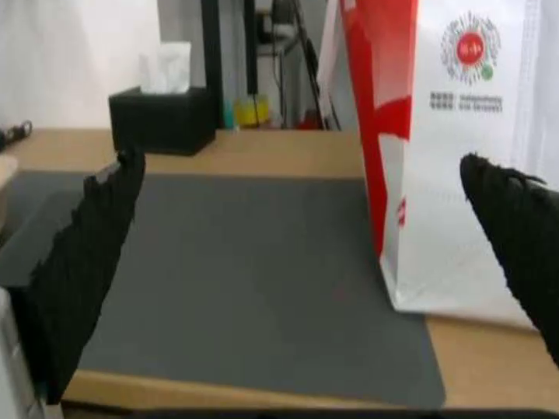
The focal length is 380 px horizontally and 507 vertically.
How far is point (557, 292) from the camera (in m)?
0.091
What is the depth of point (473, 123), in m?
0.330
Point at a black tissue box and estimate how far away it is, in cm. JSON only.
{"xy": [167, 124], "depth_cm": 79.3}
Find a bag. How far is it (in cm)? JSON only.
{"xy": [494, 13], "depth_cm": 31.7}
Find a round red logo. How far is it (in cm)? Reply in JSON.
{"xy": [470, 47], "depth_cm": 32.4}
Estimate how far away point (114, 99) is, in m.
0.817
